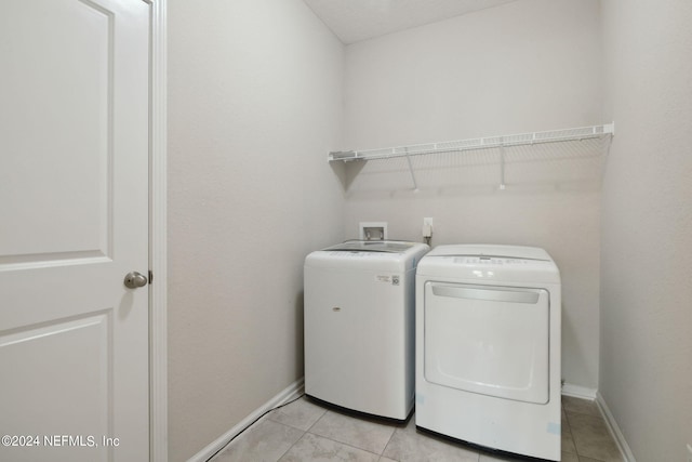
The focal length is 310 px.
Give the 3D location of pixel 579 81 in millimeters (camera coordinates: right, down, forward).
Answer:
(1427, -914, 1919)

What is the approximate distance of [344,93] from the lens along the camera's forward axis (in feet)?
8.68

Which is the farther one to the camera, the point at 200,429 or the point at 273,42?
the point at 273,42

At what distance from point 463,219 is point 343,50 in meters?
1.72

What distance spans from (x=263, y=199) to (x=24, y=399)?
1.18 metres

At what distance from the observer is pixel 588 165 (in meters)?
1.90

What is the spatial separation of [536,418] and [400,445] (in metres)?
0.63

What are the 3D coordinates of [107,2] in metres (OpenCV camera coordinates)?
(-0.81, -0.77, 1.06)

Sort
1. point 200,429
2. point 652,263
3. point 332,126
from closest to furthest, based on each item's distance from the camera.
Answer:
point 652,263, point 200,429, point 332,126

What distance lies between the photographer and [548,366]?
1362 mm

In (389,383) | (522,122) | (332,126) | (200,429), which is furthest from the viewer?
(332,126)

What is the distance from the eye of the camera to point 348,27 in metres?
2.40

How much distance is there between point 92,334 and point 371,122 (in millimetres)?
2195

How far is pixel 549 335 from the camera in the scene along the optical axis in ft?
4.47

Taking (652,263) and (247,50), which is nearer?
(652,263)

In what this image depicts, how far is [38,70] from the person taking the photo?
0.91m

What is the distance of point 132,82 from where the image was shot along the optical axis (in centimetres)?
113

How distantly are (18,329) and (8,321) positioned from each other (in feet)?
0.13

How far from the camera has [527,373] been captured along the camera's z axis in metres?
1.38

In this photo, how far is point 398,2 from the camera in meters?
2.10

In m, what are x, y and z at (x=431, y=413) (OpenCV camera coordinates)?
(0.43, 0.91, 1.57)

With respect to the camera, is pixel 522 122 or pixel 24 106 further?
pixel 522 122

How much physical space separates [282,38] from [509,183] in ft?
5.63
